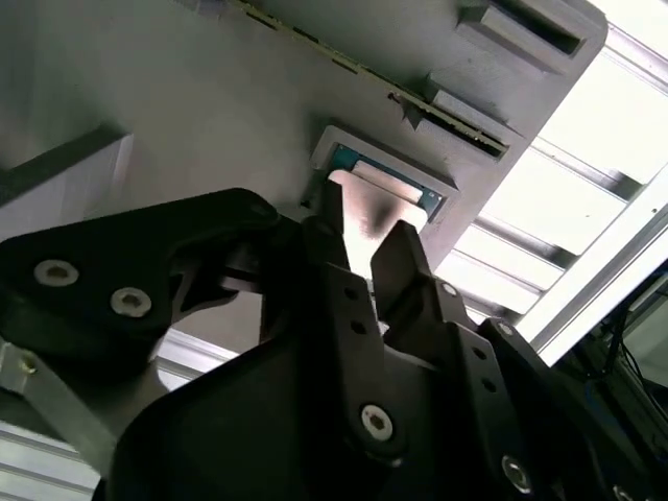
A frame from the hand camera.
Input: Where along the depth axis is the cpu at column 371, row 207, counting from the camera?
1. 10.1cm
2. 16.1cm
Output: 2
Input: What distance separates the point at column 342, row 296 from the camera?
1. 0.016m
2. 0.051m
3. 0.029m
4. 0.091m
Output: 4
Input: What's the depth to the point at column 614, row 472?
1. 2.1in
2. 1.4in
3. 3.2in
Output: 3
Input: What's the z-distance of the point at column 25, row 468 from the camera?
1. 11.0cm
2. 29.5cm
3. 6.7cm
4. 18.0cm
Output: 2
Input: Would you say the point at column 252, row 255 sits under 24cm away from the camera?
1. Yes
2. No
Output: 1
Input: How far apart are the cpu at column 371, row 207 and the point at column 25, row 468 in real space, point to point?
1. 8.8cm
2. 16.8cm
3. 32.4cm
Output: 3
